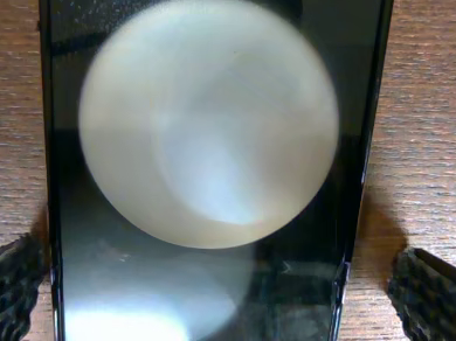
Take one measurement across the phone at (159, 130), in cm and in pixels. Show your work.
Real size ~ 7.7 cm
Endpoints: (46, 130), (371, 130)
Size in pixels = 371 - 46 = 325 px
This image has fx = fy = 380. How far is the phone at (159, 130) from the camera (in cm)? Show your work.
Depth = focal length * real size / size in pixels = 380 * 7.7 / 325 = 9.0 cm
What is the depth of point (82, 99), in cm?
8.6
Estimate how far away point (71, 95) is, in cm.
8.6
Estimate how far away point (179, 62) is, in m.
0.085
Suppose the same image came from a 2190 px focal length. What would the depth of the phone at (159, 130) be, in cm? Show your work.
Depth = focal length * real size / size in pixels = 2190 * 7.7 / 325 = 51.9 cm
